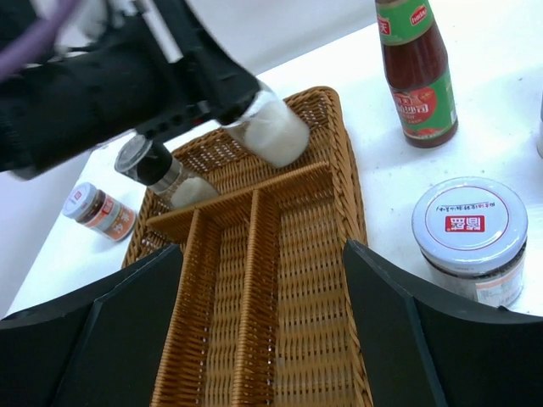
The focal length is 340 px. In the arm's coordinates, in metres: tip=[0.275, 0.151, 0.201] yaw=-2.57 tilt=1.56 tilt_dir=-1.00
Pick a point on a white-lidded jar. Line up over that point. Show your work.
White-lidded jar: pixel (470, 220)
Going straight down, the gripper lands at: (381, 349)
Error right in the image ≈ 0.090 m
Error up in the image ≈ 0.037 m
Image right, in the arm's axes = (cos(yaw), sin(yaw)) = (cos(-2.57), sin(-2.57)) = (-0.841, -0.541)
Image up, in the arm's axes = (-sin(yaw), cos(yaw)) = (0.541, -0.841)
Move = error right · image right + error up · image up = 0.090 · (-0.841, -0.541) + 0.037 · (0.541, -0.841) = (-0.056, -0.080) m
New position = tip + move = (0.275, 0.151) + (-0.056, -0.080) = (0.219, 0.071) m
Length of the move = √((-0.056)² + (-0.080)²) = 0.098 m
Lined up before the move (within 0.02 m)? 0.098 ≥ 0.02, so no
